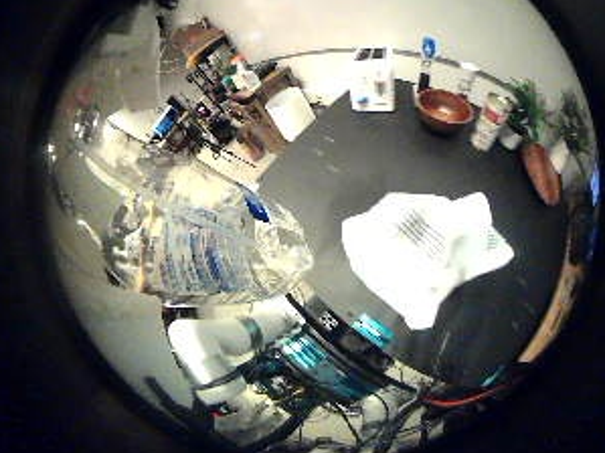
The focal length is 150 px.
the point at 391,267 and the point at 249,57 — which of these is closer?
the point at 391,267

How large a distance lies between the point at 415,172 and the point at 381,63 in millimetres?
367

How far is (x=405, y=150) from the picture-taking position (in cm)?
34.3

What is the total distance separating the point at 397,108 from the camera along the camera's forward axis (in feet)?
1.226

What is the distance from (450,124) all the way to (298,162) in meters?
0.493

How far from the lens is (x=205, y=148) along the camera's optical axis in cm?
288.8

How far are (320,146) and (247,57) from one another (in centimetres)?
170.8

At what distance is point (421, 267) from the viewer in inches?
10.03

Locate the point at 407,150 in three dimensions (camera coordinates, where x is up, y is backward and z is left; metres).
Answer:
(0.207, -0.339, -0.309)

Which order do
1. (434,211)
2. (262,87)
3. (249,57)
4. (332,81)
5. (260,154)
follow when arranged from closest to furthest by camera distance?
(434,211), (332,81), (262,87), (249,57), (260,154)

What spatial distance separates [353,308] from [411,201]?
270 millimetres

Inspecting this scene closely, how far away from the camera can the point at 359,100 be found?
38.4 cm

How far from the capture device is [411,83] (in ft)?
1.175

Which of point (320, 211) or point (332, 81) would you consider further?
point (332, 81)

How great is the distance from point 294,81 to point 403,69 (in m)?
0.850

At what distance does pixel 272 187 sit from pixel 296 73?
1.123 m

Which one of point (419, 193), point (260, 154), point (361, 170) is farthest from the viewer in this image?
point (260, 154)

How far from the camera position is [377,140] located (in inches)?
15.26

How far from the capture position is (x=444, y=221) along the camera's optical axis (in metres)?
0.234

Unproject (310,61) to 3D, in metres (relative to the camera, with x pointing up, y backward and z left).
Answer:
(1.103, -0.638, -0.017)

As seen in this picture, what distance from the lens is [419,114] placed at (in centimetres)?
27.7

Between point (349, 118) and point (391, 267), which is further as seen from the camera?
point (349, 118)

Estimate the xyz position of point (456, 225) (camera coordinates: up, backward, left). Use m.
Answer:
(-0.022, -0.224, -0.316)
